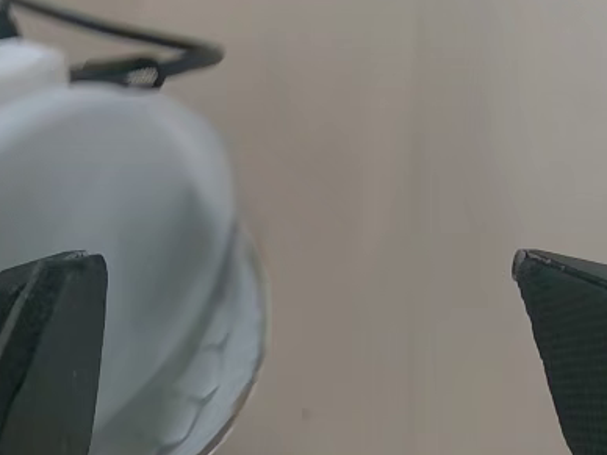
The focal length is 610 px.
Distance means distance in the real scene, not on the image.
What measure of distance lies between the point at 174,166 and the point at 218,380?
2.09 inches

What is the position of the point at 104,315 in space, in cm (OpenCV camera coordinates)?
(-3.2, 1.4, 9.5)

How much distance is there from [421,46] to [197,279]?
13.70 inches

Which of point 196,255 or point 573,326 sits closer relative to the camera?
point 573,326

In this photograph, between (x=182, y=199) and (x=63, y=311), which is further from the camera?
(x=182, y=199)

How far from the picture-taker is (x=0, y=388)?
0.194 feet

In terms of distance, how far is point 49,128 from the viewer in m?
0.105

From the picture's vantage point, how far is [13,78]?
136 millimetres

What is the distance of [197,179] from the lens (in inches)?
5.17

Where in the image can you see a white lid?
(49, 241)

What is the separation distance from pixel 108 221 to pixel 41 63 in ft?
0.167

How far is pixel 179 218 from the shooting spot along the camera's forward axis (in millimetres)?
130

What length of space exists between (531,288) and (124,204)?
0.252 feet

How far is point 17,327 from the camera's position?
0.216ft

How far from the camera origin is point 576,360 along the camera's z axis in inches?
3.46

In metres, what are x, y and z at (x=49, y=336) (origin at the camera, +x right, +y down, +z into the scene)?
(-0.030, 0.013, 0.070)

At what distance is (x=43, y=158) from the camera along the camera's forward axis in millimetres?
104

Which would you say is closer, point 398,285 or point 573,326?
point 573,326
